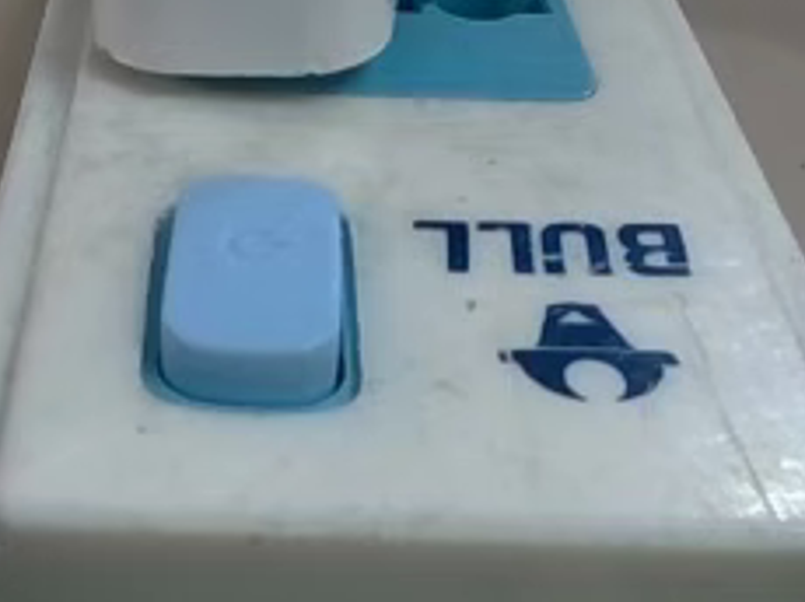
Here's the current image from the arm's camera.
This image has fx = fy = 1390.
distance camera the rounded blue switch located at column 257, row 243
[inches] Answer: Approx. 3.4 inches.
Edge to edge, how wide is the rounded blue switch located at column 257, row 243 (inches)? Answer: Approx. 0.4 inches.
